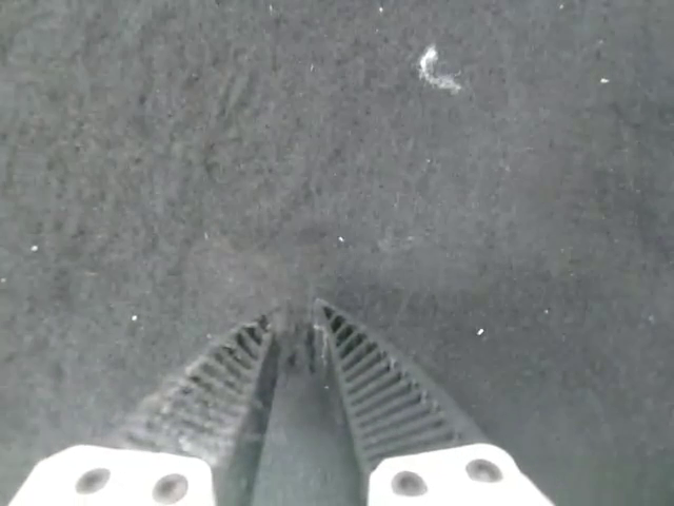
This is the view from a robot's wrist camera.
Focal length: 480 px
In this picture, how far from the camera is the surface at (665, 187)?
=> 137 mm
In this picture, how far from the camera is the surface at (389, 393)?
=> 95 mm
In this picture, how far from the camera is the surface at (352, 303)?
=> 138 mm
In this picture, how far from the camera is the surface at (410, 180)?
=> 139 mm
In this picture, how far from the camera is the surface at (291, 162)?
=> 140 mm
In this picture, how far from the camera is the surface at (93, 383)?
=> 137 mm
